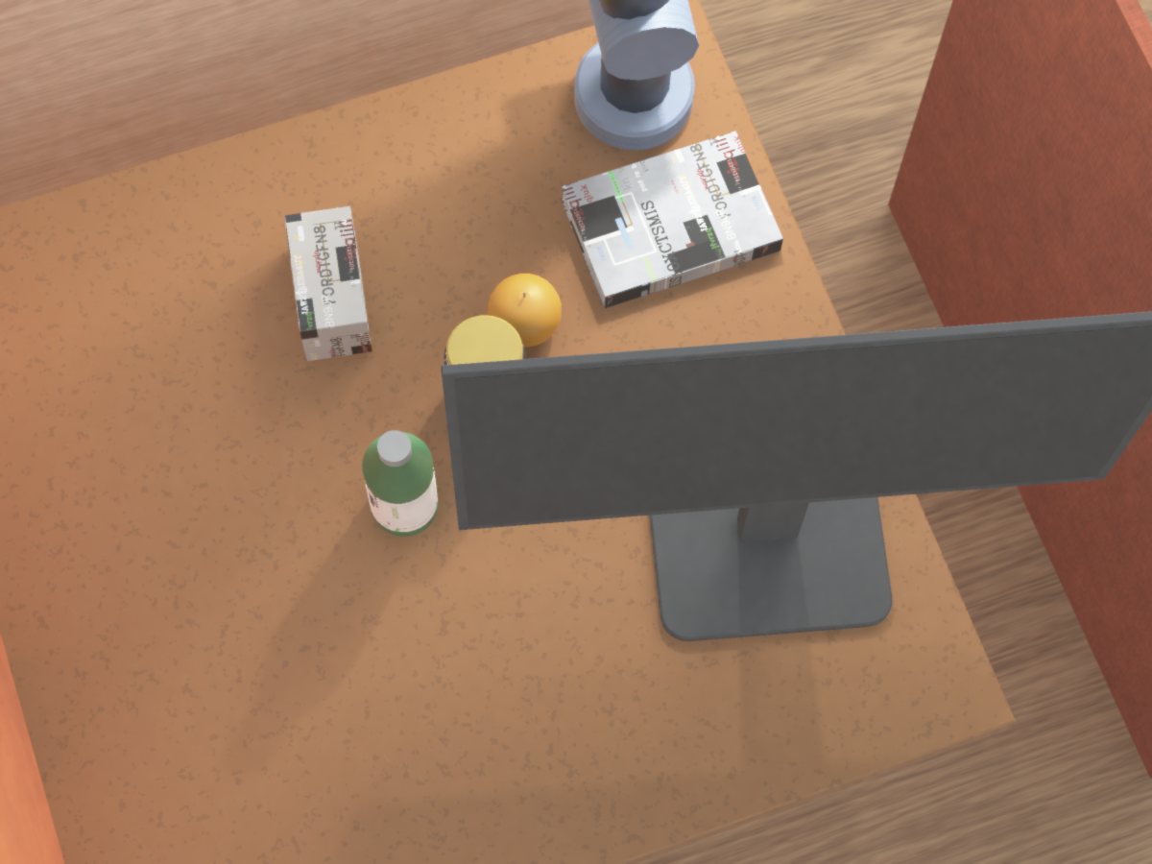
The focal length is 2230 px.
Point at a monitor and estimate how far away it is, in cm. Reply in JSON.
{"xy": [790, 450], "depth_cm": 186.3}
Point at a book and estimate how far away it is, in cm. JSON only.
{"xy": [671, 219], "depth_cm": 222.1}
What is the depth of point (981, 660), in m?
2.09
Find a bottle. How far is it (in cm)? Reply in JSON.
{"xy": [400, 483], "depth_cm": 201.2}
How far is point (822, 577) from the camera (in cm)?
210.6
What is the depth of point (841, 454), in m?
1.88
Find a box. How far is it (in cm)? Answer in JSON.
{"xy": [327, 283], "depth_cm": 213.9}
